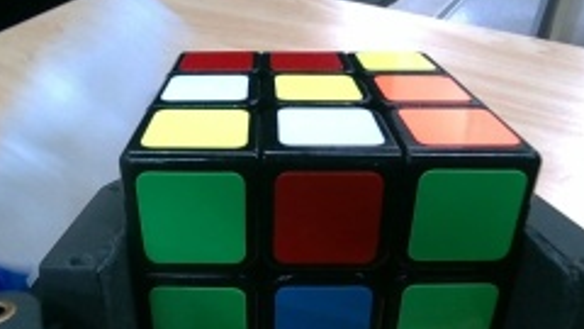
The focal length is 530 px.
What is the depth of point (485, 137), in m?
0.070
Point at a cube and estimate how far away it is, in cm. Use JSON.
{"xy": [324, 215], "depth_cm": 6.7}
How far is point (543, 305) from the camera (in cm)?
6.9
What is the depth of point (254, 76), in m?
0.088
